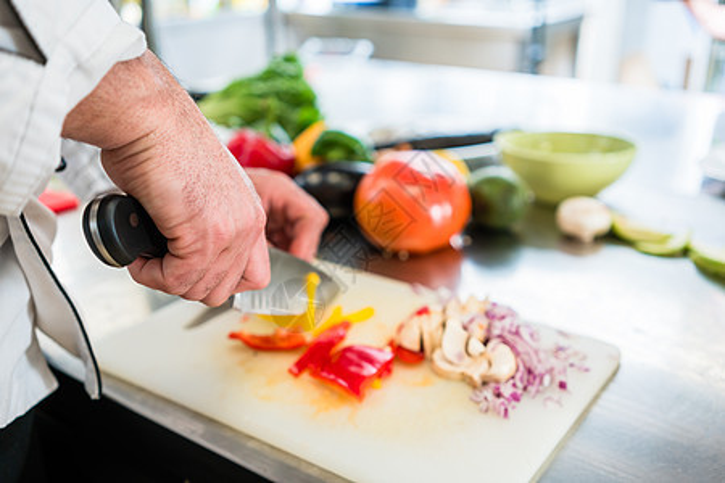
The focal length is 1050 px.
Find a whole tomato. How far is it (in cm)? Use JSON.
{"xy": [411, 202], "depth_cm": 110.9}
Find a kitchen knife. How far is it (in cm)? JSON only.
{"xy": [144, 239], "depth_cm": 76.4}
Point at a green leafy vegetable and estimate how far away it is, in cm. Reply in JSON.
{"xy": [266, 100], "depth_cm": 152.8}
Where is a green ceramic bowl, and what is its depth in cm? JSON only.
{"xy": [564, 161], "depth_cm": 119.7}
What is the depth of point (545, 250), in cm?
115.1
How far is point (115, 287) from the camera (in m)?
1.103
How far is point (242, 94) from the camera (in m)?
1.566
